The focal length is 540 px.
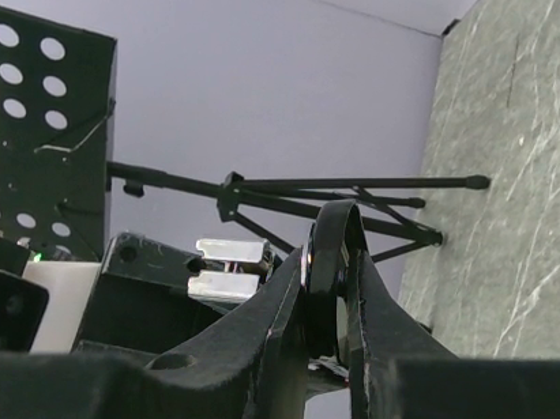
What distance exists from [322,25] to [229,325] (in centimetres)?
94.3

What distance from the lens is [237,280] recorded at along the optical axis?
0.876 ft

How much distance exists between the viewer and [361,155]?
0.926 m

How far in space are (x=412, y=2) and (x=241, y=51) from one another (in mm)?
310

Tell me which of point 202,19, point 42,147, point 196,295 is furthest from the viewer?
point 202,19

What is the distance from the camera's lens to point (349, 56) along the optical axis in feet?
3.136

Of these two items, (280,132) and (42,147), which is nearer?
(42,147)

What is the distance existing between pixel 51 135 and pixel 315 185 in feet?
0.975

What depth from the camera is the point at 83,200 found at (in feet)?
2.135

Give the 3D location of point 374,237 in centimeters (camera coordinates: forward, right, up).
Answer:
(90.4, 16.1, -4.7)

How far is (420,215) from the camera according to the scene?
0.850 metres

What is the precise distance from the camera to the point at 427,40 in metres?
0.970

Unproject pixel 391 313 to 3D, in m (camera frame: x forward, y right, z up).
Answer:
(0.095, 0.020, -0.019)

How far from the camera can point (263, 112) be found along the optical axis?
0.928 m

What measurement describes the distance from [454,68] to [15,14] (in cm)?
61.2

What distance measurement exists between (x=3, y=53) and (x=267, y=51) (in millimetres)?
484

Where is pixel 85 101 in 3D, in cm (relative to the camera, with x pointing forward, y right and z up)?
(56.3, -19.4, 10.9)

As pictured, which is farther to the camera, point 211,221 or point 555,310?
point 211,221

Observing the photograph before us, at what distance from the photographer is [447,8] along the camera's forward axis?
890mm

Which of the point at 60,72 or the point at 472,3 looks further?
the point at 472,3

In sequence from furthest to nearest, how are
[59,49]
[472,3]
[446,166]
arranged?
[472,3] > [446,166] > [59,49]

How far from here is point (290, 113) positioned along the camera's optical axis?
3.054 feet
